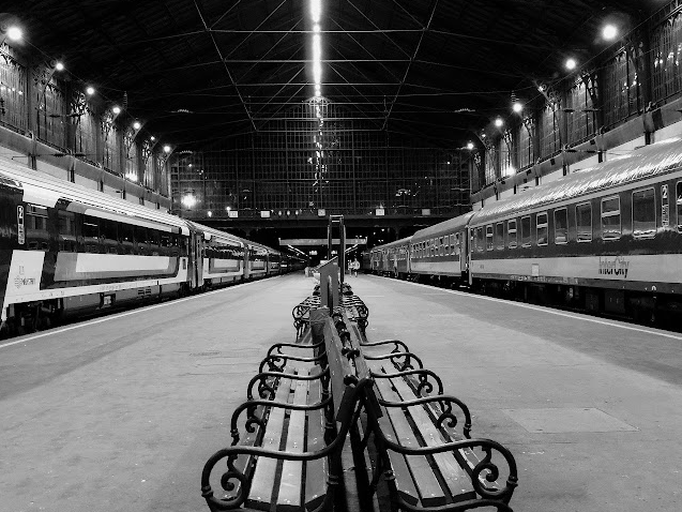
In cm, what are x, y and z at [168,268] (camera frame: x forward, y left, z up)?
(2778, 704, -50)

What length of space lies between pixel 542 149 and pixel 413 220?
19671 millimetres

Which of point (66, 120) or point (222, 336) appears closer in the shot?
point (222, 336)

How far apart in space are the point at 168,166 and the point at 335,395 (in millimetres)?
65698

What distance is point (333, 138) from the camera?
2670 inches

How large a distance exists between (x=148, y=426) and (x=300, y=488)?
3141 mm

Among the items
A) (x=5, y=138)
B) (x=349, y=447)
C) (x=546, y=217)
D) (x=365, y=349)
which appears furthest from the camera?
(x=5, y=138)

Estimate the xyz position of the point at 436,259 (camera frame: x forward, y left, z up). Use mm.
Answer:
(39866, -5452, -229)

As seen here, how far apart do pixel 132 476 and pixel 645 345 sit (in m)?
9.08

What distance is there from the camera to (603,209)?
16721 mm

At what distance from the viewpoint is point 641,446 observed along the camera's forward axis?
5.53 m

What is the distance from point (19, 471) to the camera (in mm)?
4849

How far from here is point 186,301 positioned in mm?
26440

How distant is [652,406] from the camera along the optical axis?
6.93 m

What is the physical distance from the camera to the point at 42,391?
7.87 metres

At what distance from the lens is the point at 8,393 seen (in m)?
7.74

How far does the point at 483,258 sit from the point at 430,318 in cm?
1237

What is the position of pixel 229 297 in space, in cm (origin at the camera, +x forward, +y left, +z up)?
(2926, 478, -177)

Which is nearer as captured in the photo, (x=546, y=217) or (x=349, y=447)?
(x=349, y=447)

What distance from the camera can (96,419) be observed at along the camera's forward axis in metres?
6.46

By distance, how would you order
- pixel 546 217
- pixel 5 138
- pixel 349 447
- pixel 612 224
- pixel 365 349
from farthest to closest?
1. pixel 5 138
2. pixel 546 217
3. pixel 612 224
4. pixel 365 349
5. pixel 349 447

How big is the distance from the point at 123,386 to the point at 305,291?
953 inches

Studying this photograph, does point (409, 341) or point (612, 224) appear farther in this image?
point (612, 224)
